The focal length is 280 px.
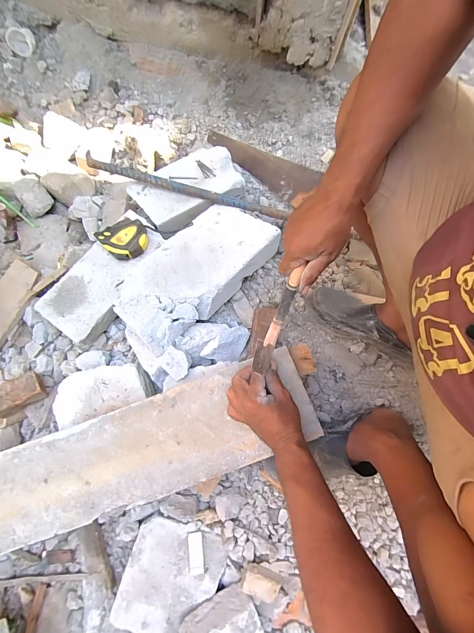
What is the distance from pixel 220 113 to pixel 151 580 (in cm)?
125.0

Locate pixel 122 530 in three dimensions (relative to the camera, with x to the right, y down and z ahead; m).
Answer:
(-0.246, 0.460, 0.606)

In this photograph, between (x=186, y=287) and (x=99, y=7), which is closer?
(x=186, y=287)

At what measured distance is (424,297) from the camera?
1.010ft

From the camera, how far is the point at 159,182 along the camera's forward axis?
0.711m

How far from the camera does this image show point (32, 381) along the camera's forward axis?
66.2 centimetres

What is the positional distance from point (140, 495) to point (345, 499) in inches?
16.18

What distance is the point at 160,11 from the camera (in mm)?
885

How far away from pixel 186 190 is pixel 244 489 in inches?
28.18

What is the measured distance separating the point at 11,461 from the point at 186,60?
123.5 cm

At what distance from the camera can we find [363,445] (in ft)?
1.640

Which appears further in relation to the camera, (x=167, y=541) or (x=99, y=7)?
(x=99, y=7)

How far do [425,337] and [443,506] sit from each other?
0.711 feet

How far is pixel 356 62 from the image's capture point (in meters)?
0.831

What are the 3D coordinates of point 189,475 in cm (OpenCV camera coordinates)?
(-8.4, 27.9, 49.6)

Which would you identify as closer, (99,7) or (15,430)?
(15,430)

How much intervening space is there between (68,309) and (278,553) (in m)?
0.698

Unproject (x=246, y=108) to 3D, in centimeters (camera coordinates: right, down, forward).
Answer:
(2.9, -66.3, 89.8)

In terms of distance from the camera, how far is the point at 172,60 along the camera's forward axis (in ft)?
3.123

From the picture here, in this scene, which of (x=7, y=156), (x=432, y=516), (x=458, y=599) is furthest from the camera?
(x=7, y=156)

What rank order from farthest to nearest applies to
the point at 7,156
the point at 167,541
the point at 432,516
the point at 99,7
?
the point at 99,7 → the point at 7,156 → the point at 167,541 → the point at 432,516

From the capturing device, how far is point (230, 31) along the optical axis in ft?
2.823

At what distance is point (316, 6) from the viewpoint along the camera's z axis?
0.729 meters
